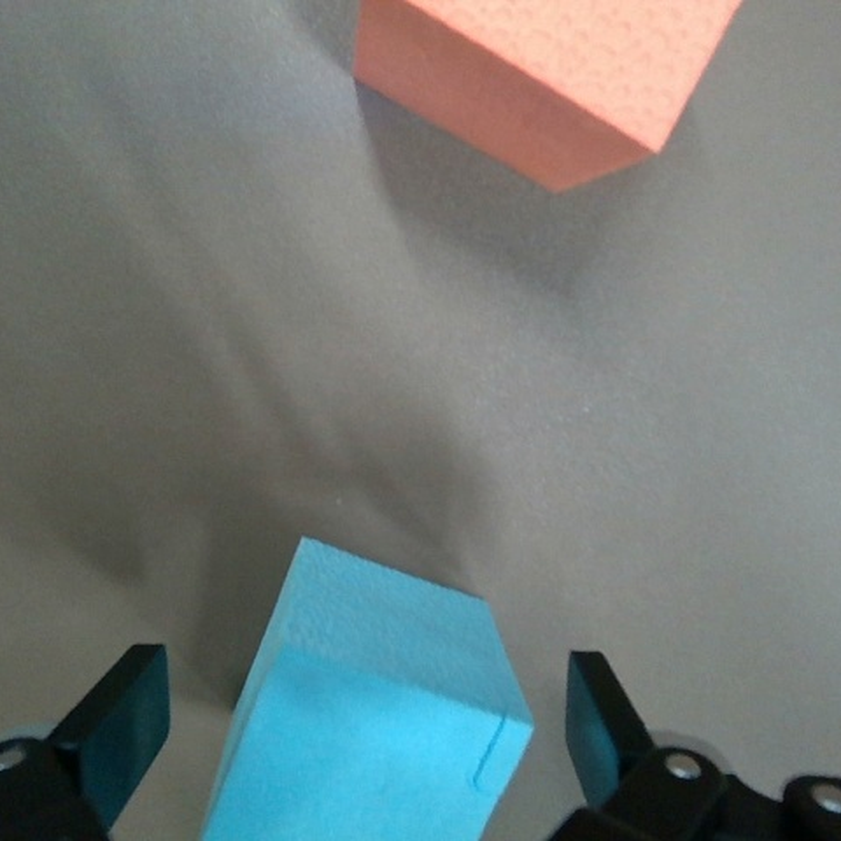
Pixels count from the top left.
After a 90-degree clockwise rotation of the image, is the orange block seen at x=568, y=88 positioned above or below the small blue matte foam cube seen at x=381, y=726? below
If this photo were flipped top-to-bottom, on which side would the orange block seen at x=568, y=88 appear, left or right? right
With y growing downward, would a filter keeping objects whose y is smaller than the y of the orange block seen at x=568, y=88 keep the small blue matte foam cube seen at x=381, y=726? no
